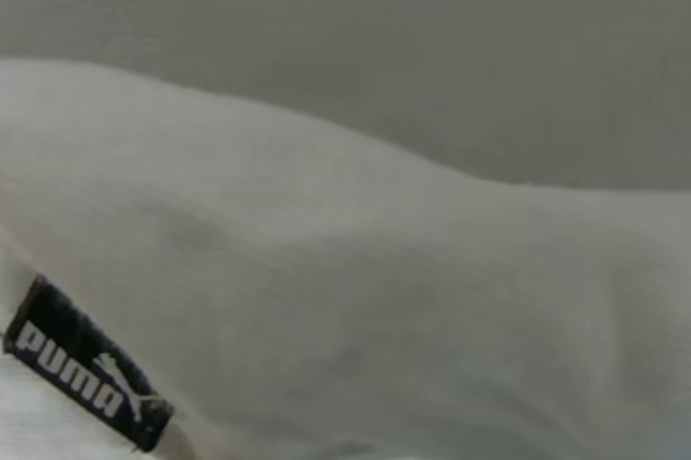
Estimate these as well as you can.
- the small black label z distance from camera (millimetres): 101
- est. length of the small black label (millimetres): 25
